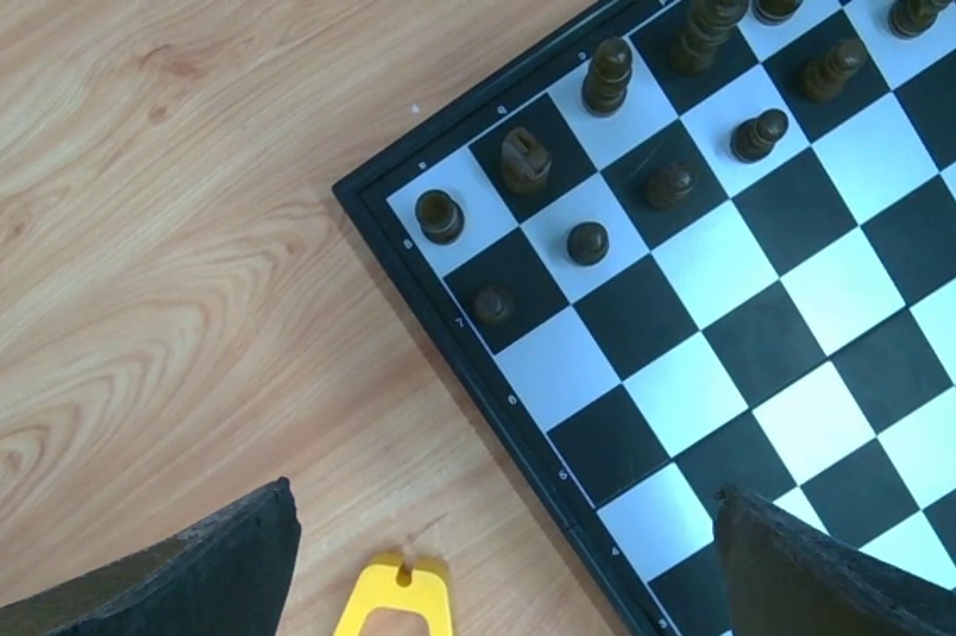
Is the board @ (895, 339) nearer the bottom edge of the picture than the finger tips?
No
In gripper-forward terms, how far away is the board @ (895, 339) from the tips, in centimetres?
11.7 centimetres
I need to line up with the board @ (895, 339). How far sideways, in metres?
Right: 0.147 metres
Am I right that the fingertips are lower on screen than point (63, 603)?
No
